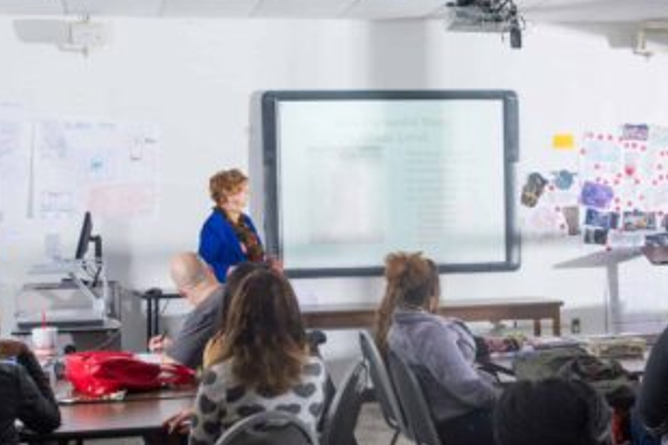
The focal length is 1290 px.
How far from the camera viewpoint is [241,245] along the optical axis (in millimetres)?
6713

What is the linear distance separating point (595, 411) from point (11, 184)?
6.45 metres

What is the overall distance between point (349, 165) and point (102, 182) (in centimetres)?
153

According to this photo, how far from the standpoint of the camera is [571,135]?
27.8ft

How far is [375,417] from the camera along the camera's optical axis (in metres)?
8.03

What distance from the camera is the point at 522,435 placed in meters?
2.00

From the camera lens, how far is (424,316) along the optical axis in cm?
462

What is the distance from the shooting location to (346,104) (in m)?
8.27

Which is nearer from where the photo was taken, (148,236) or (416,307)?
(416,307)

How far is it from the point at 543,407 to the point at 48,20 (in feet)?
21.4

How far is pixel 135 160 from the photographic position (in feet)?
26.6

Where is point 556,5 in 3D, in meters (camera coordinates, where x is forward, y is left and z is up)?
(7.91, -1.37, 1.34)

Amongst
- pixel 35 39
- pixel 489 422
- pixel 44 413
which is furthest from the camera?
pixel 35 39

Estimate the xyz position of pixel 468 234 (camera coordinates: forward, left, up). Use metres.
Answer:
(8.43, -0.88, -0.08)

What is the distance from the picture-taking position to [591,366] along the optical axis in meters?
4.59

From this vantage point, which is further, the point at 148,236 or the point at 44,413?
the point at 148,236

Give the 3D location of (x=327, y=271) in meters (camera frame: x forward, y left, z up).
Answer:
(8.31, 0.04, -0.31)

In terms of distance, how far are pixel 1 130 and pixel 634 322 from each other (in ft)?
14.0

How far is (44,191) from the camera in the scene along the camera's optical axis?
801 cm

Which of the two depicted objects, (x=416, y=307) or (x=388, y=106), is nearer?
(x=416, y=307)

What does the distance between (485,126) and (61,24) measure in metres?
2.72

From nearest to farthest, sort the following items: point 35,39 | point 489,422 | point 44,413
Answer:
point 44,413
point 489,422
point 35,39

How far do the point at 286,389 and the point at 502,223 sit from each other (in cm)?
498
